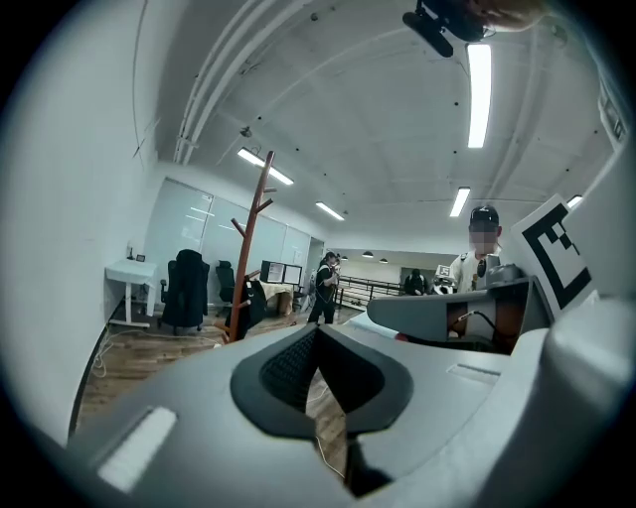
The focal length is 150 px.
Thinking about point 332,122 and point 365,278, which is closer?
point 332,122

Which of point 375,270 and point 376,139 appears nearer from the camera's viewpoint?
point 376,139

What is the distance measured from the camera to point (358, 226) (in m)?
5.300

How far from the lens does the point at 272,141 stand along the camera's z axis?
256.4 cm

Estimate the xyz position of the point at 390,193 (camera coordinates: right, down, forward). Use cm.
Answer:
(209.3, -170.0, 403.0)

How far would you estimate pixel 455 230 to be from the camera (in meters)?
3.528

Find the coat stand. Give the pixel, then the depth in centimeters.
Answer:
(246,250), 55.1 centimeters

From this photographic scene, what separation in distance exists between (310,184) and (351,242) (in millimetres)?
2496

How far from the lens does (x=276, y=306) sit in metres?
3.678

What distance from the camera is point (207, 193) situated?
257.8 cm

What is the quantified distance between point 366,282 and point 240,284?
5473mm

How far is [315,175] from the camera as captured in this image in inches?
145.33

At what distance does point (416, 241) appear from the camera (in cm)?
416.3

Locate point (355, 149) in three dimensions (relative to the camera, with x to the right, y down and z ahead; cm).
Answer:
(75.7, -214.6, 274.4)

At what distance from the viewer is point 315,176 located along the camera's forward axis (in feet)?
12.146

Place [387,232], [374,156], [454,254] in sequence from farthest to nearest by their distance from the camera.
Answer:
1. [387,232]
2. [454,254]
3. [374,156]

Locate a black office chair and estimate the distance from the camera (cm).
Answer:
(186, 289), 150.2 cm

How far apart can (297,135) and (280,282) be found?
3.239 metres

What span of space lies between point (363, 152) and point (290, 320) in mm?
3992
